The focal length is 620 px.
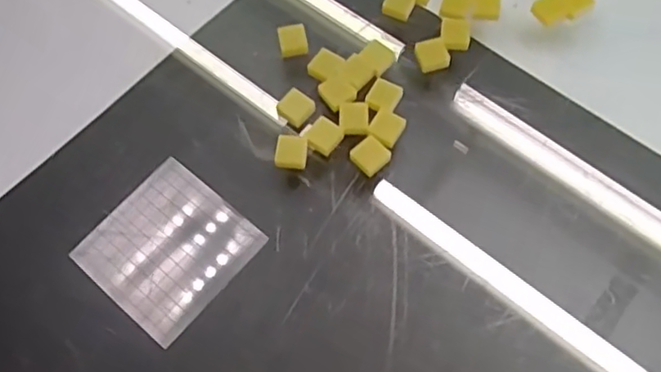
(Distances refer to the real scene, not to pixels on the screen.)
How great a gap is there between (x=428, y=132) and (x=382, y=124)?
2.639ft

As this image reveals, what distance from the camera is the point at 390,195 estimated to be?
0.900 metres

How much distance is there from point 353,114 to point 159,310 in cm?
252.1

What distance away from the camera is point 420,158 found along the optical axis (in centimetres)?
102.6

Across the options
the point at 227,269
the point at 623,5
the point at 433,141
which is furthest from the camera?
the point at 227,269

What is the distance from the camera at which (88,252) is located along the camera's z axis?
2730 millimetres

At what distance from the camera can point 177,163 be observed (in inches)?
108.80

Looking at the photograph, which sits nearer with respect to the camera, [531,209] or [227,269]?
[531,209]

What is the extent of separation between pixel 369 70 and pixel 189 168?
102.87 inches

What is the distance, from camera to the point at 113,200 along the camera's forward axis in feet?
9.077

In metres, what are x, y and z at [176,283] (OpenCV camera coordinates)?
(-0.652, 0.411, 2.621)

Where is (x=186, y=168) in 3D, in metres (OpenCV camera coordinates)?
(-0.646, -0.077, 2.778)

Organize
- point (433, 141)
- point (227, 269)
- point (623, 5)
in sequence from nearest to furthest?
point (433, 141) < point (623, 5) < point (227, 269)

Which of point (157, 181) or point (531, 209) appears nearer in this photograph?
point (531, 209)

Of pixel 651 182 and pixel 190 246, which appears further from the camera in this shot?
pixel 190 246

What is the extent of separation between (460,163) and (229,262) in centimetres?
179.5

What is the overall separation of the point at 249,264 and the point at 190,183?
1.475 ft

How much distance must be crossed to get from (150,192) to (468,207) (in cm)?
203.4

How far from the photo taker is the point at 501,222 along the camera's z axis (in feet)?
3.393

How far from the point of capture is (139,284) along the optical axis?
8.701ft

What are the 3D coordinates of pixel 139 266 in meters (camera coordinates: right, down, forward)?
(-0.822, 0.348, 2.668)

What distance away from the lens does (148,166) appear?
9.176 feet

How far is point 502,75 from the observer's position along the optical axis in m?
1.043
